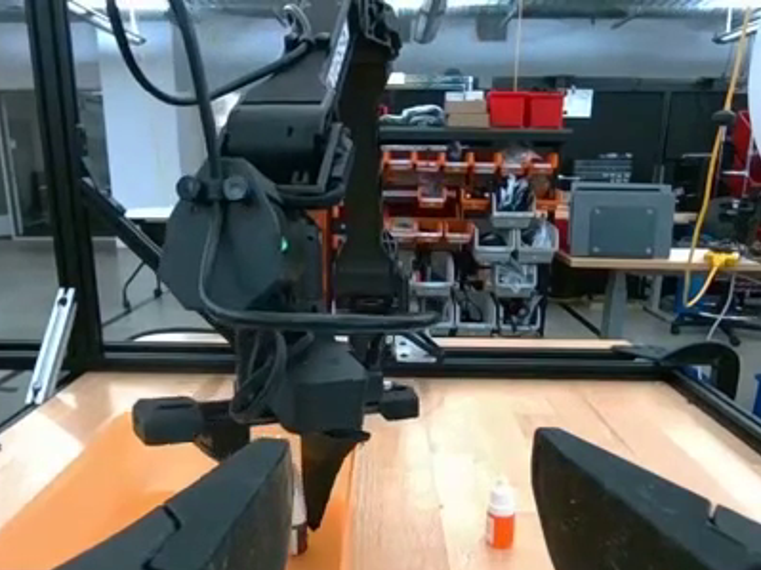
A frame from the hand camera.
Question: how much further forward from the gripper tips to the bottle at x=502, y=508
I need it in m.
Answer: about 0.263 m

Question: In which lateral direction, left or right, does the bottle at x=502, y=508 sit relative to the gripper?
Answer: right

